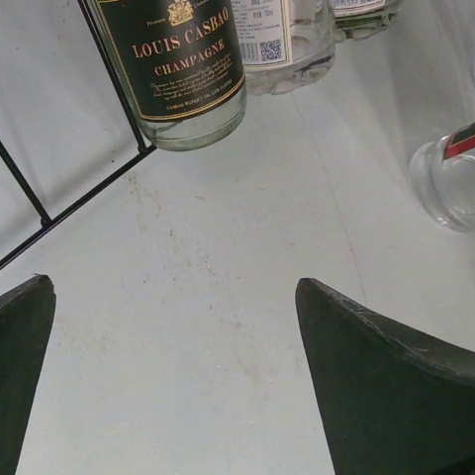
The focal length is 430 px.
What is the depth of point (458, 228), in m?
0.388
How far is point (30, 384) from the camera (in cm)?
12.7
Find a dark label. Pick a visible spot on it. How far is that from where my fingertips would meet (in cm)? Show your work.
Where the fingertips would meet: pixel (171, 289), depth ≈ 14.9 cm
Dark label: pixel (170, 35), depth ≈ 23.4 cm
Forward = object depth - fingertip depth = 23.4 - 14.9 = 8.5 cm
Right of the fingertips ≈ -0.2 cm
Down from the fingertips ≈ -13.0 cm
Total distance = √(forward² + right² + down²) = √(8.5² + (-0.2)² + (-13.0)²) = 15.5 cm
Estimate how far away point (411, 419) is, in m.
0.077
